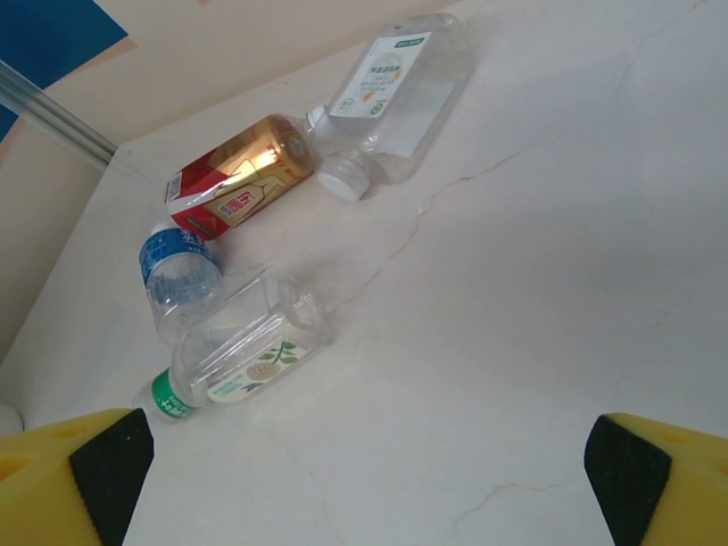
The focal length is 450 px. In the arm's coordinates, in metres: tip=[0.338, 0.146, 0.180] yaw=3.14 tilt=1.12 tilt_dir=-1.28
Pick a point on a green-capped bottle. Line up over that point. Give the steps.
Green-capped bottle: at (245, 353)
Where the gripper would land: (539, 505)
Gap right in the picture: about -0.163 m
Gap up in the picture: about 0.094 m
Picture right, in the arm's axes = (cos(yaw), sin(yaw)) = (cos(3.14), sin(3.14)) = (-1.000, 0.002)
Picture up, in the arm's axes = (-sin(yaw), cos(yaw)) = (-0.002, -1.000)
Move = gap right * picture right + gap up * picture up = -0.163 * (-1.000, 0.002) + 0.094 * (-0.002, -1.000) = (0.163, -0.094) m
Target = tip + move = (0.338, 0.146) + (0.163, -0.094) = (0.501, 0.052) m
Distance to move = sqrt(0.163^2 + (-0.094)^2) = 0.188 m
Lined up already (within 0.02 m)? 0.188 >= 0.02, so no
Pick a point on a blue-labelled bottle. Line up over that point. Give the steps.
Blue-labelled bottle: at (176, 279)
Where the gripper would land: (539, 505)
Gap right in the picture: about -0.253 m
Gap up in the picture: about 0.178 m
Picture right, in the arm's axes = (cos(yaw), sin(yaw)) = (cos(3.14), sin(3.14)) = (-1.000, 0.002)
Picture up, in the arm's axes = (-sin(yaw), cos(yaw)) = (-0.002, -1.000)
Move = gap right * picture right + gap up * picture up = -0.253 * (-1.000, 0.002) + 0.178 * (-0.002, -1.000) = (0.253, -0.179) m
Target = tip + move = (0.338, 0.146) + (0.253, -0.179) = (0.591, -0.033) m
Distance to move = sqrt(0.253^2 + (-0.179)^2) = 0.310 m
Lined up already (within 0.02 m)? 0.310 >= 0.02, so no
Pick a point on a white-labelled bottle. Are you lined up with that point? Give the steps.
White-labelled bottle: at (398, 80)
Where the gripper would land: (539, 505)
Gap right in the picture: about -0.035 m
Gap up in the picture: about 0.290 m
Picture right, in the arm's axes = (cos(yaw), sin(yaw)) = (cos(3.14), sin(3.14)) = (-1.000, 0.002)
Picture up, in the arm's axes = (-sin(yaw), cos(yaw)) = (-0.002, -1.000)
Move = gap right * picture right + gap up * picture up = -0.035 * (-1.000, 0.002) + 0.290 * (-0.002, -1.000) = (0.034, -0.290) m
Target = tip + move = (0.338, 0.146) + (0.034, -0.290) = (0.372, -0.144) m
Distance to move = sqrt(0.034^2 + (-0.290)^2) = 0.292 m
Lined up (within 0.02 m)? 0.292 >= 0.02, so no
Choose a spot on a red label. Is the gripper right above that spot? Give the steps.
Red label: at (233, 182)
Where the gripper would land: (539, 505)
Gap right in the picture: about -0.206 m
Gap up in the picture: about 0.267 m
Picture right, in the arm's axes = (cos(yaw), sin(yaw)) = (cos(3.14), sin(3.14)) = (-1.000, 0.002)
Picture up, in the arm's axes = (-sin(yaw), cos(yaw)) = (-0.002, -1.000)
Move = gap right * picture right + gap up * picture up = -0.206 * (-1.000, 0.002) + 0.267 * (-0.002, -1.000) = (0.205, -0.267) m
Target = tip + move = (0.338, 0.146) + (0.205, -0.267) = (0.543, -0.121) m
Distance to move = sqrt(0.205^2 + (-0.267)^2) = 0.337 m
Lined up (within 0.02 m)? 0.337 >= 0.02, so no
